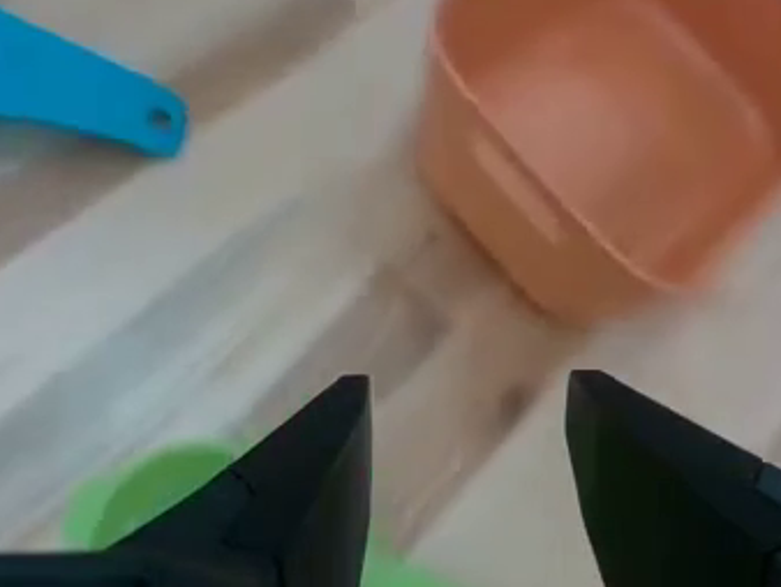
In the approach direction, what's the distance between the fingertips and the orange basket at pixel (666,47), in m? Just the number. 0.320
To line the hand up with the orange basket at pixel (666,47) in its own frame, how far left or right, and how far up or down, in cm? 13.1 right and 3.5 up
